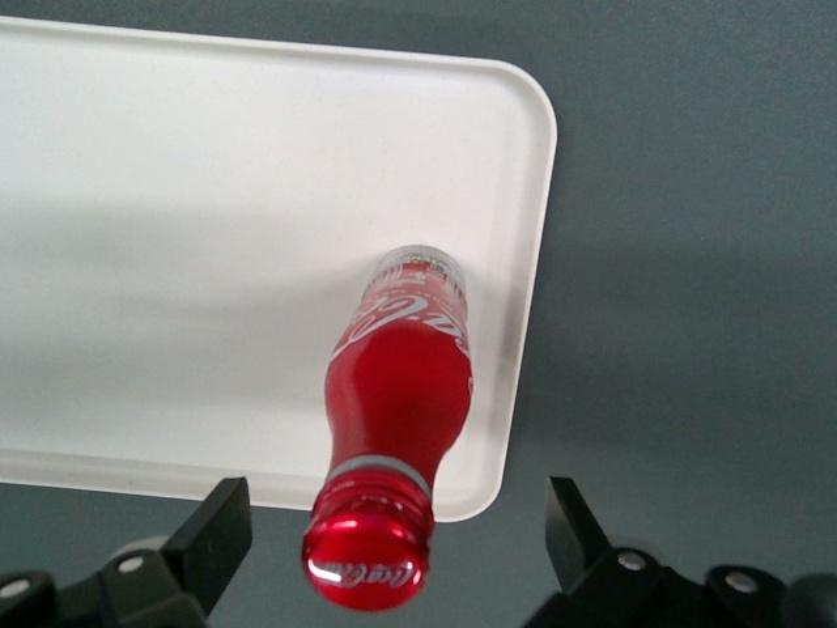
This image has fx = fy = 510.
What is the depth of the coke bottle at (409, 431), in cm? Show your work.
True size ≈ 3.9 cm
Edges: (328, 420), (455, 438)
Apparent size = √((455 - 328)² + (438 - 420)²) = 128 px
Depth = focal length × true size / apparent size = 510 × 3.9 / 128 = 15.5 cm
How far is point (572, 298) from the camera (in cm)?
28.1
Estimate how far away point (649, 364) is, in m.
0.294
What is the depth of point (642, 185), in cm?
25.8
